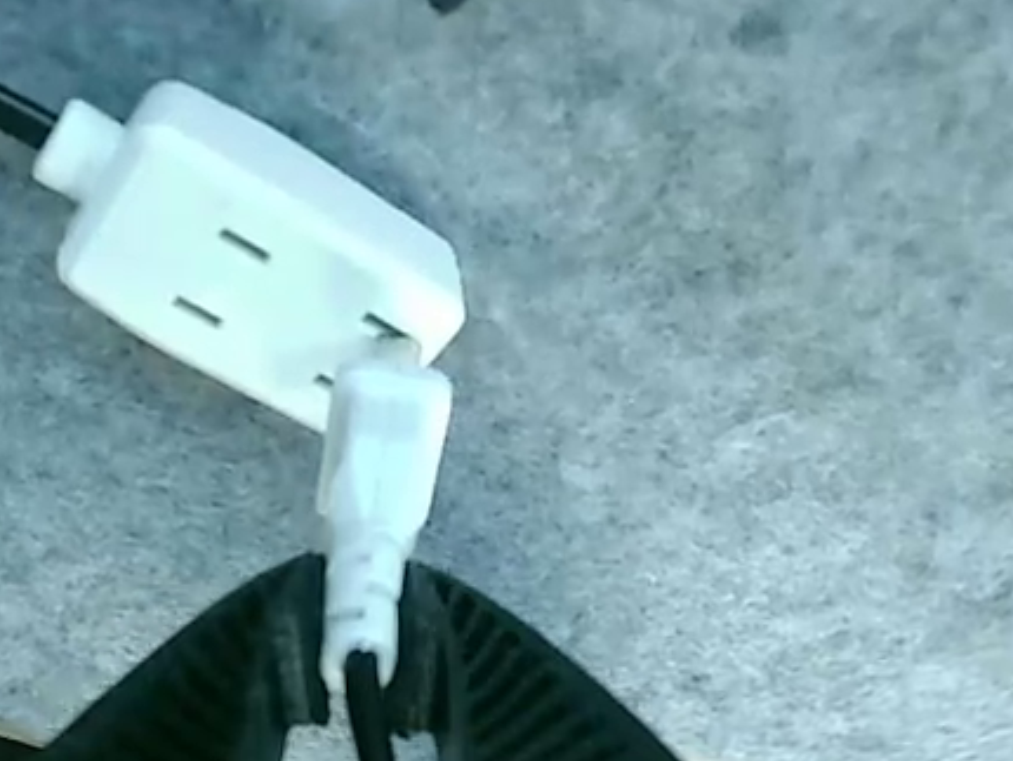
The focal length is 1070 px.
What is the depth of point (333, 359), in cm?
15.4
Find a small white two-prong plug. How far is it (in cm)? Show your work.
Location: (380, 453)
Endpoints: (333, 692), (399, 362)
Size in the image = √((399 − 333)² + (692 − 362)²) = 337 px
Actual size ≈ 4.1 cm
Depth = focal length × actual size ÷ size in the image = 1070 × 4.1 ÷ 337 = 13.0 cm
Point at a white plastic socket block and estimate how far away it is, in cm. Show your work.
Location: (257, 281)
Endpoints: (50, 137), (373, 336)
Size in the image = √((373 − 50)² + (336 − 137)²) = 379 px
Actual size ≈ 5.2 cm
Depth = focal length × actual size ÷ size in the image = 1070 × 5.2 ÷ 379 = 14.7 cm
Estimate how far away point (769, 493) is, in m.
0.192
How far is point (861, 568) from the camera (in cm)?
20.1
